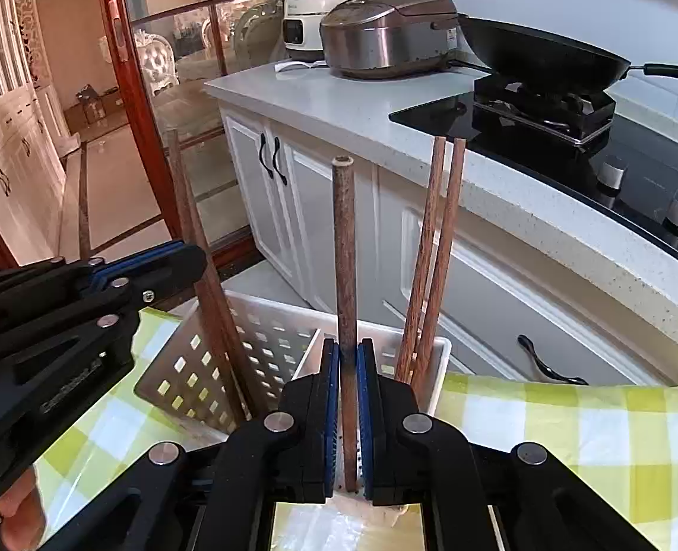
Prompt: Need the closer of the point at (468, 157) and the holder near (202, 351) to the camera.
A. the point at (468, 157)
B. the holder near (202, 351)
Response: B. the holder near (202, 351)

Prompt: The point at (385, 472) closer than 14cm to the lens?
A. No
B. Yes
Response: B. Yes

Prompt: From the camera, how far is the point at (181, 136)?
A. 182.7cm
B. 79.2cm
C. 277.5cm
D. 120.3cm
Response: D. 120.3cm

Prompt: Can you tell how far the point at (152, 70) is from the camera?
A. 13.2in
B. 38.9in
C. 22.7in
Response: B. 38.9in

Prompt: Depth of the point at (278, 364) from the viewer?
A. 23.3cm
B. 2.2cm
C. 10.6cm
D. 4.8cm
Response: A. 23.3cm

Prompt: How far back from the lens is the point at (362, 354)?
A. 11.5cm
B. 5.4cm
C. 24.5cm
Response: A. 11.5cm

